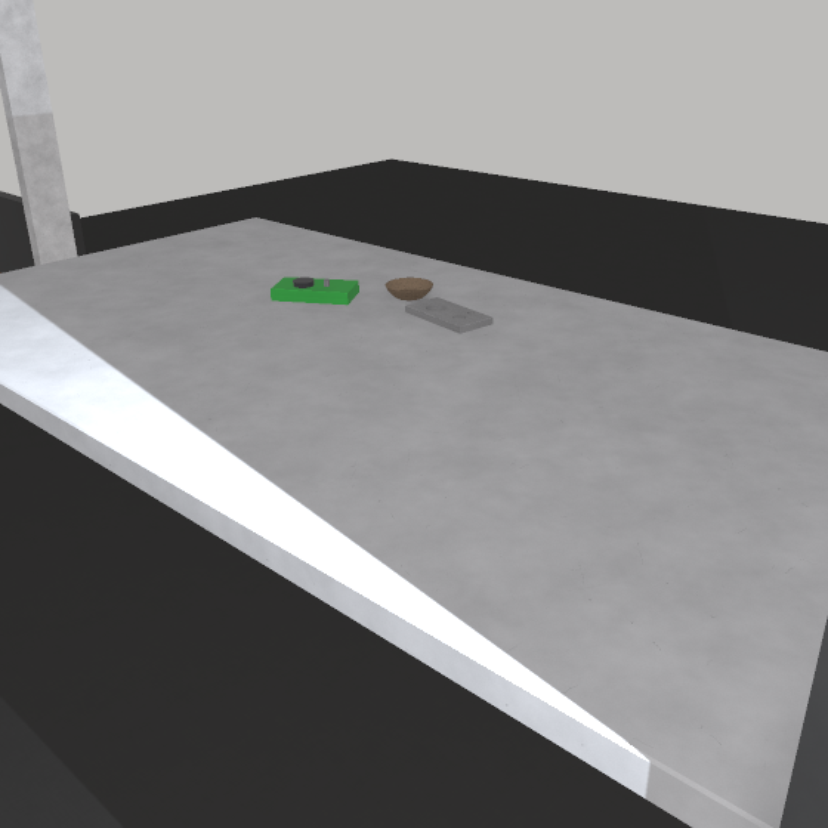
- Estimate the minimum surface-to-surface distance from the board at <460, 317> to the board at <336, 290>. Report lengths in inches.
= 3
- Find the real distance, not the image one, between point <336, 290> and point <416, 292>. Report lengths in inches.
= 4
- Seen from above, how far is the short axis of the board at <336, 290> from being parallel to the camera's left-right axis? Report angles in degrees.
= 78
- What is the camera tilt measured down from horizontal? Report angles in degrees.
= 25
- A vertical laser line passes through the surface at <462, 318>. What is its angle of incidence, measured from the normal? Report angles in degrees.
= 1
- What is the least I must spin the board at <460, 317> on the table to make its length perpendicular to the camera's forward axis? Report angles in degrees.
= 51
